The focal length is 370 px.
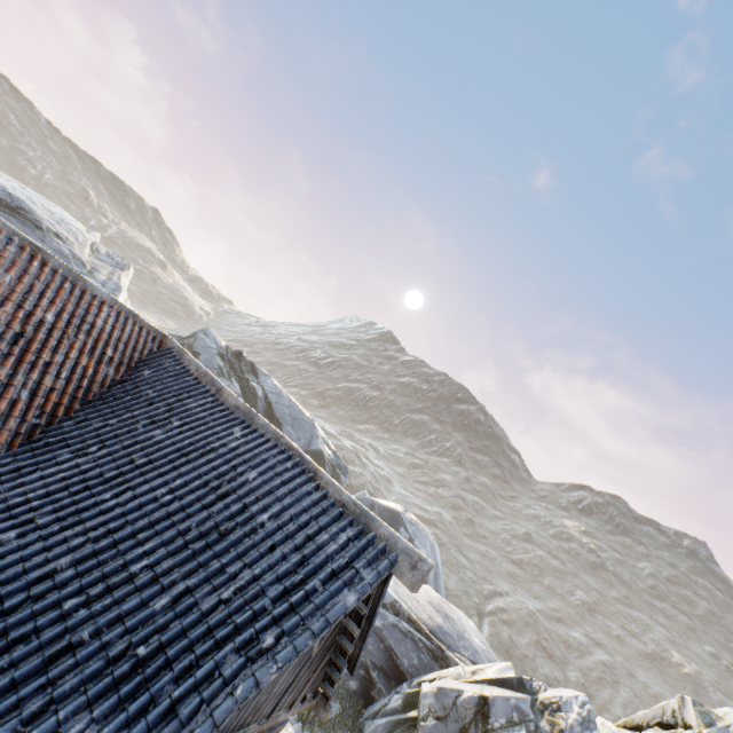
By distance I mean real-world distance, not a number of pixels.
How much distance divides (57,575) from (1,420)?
290cm

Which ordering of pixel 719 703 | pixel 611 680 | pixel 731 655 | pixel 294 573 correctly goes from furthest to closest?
pixel 731 655
pixel 719 703
pixel 611 680
pixel 294 573

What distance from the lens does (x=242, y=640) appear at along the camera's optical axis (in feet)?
11.9

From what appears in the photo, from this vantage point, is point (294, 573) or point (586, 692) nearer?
point (294, 573)

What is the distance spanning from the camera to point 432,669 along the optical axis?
13.5 metres

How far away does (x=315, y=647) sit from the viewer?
507cm

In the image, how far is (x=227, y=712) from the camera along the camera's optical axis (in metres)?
3.17

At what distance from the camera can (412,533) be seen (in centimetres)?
2516

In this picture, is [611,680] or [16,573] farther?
[611,680]

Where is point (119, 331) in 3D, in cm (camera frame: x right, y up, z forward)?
(-522, 74, 775)

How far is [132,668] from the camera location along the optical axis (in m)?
3.37

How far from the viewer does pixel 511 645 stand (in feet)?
112

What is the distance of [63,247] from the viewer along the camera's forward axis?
1925 centimetres

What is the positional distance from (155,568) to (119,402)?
144 inches

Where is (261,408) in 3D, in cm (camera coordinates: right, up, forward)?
(-661, -264, 2311)

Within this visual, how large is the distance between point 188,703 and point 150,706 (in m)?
0.32

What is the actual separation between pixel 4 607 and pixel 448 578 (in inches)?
1626

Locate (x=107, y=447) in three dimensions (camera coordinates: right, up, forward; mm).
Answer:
(-4070, -1267, 5750)

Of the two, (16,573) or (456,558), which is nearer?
(16,573)

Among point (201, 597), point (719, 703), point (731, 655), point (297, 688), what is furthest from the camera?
point (731, 655)

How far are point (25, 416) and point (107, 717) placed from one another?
4.65m

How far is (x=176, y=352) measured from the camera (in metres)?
8.40

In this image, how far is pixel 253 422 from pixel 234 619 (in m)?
3.23
